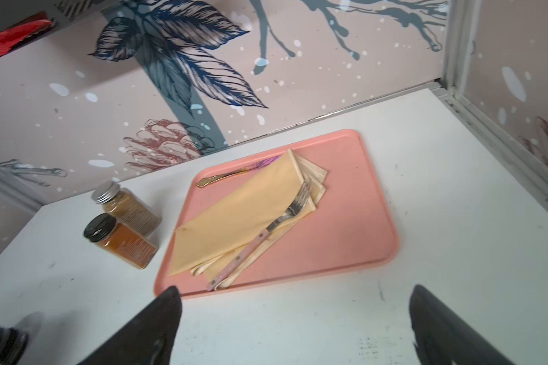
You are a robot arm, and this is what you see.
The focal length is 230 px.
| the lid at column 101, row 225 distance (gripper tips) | 39.6 centimeters |
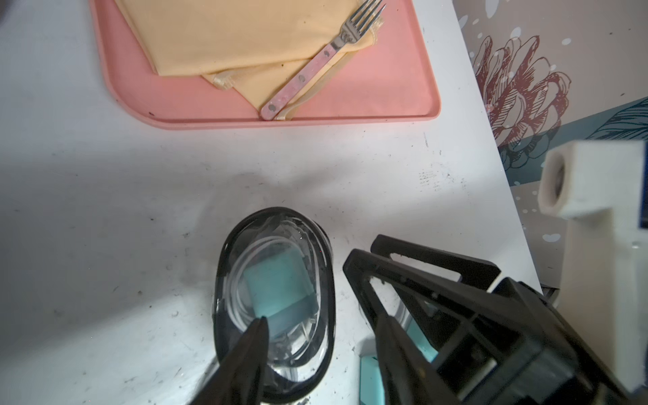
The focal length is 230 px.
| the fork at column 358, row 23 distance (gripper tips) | 31.2 centimeters |
